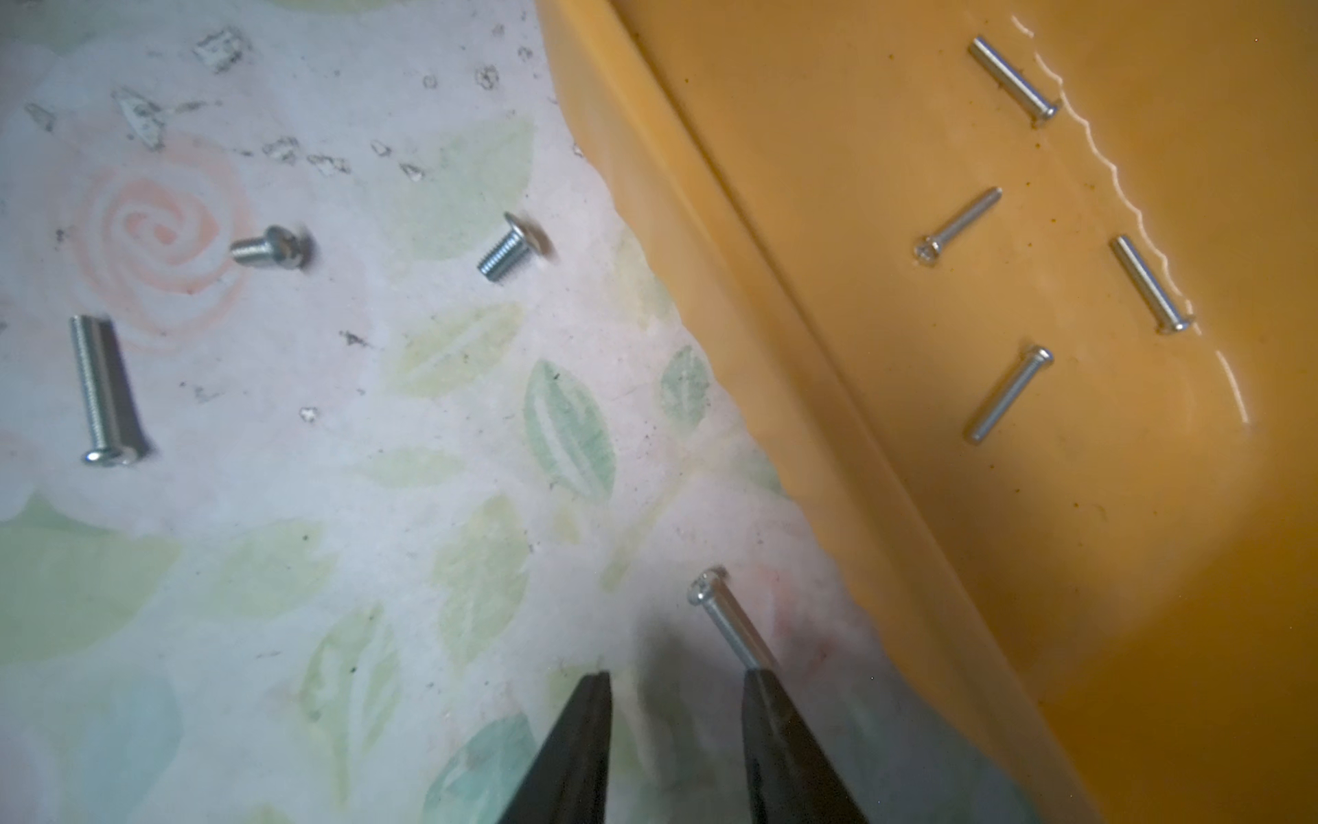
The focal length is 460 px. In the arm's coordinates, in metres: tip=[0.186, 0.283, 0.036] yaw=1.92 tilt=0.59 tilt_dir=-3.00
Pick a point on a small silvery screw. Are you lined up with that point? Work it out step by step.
Small silvery screw: pixel (272, 250)
Where the gripper would land: (654, 647)
Offset right in the image: about -0.094 m
Offset up in the image: about 0.091 m
Image right, in the arm's axes = (cos(yaw), sin(yaw)) = (cos(1.92), sin(1.92)) = (-0.342, 0.940)
Image up, in the arm's axes = (-sin(yaw), cos(yaw)) = (-0.940, -0.342)
Move = offset right * image right + offset up * image up = -0.094 * (-0.342, 0.940) + 0.091 * (-0.940, -0.342) = (-0.053, -0.119) m
New position = tip + move = (0.186, 0.283) + (-0.053, -0.119) = (0.133, 0.164) m
Length of the move = sqrt((-0.053)^2 + (-0.119)^2) = 0.130 m
Lined up (within 0.02 m)? 0.130 >= 0.02, so no
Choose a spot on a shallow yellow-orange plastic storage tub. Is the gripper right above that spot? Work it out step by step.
Shallow yellow-orange plastic storage tub: pixel (1082, 568)
Where the gripper would land: (654, 647)
Offset right in the image: about 0.129 m
Offset up in the image: about 0.017 m
Image right, in the arm's axes = (cos(yaw), sin(yaw)) = (cos(1.92), sin(1.92)) = (-0.342, 0.940)
Image up, in the arm's axes = (-sin(yaw), cos(yaw)) = (-0.940, -0.342)
Move = offset right * image right + offset up * image up = 0.129 * (-0.342, 0.940) + 0.017 * (-0.940, -0.342) = (-0.060, 0.115) m
New position = tip + move = (0.186, 0.283) + (-0.060, 0.115) = (0.126, 0.398) m
Length of the move = sqrt((-0.060)^2 + 0.115^2) = 0.130 m
Lined up (within 0.02 m)? 0.130 >= 0.02, so no
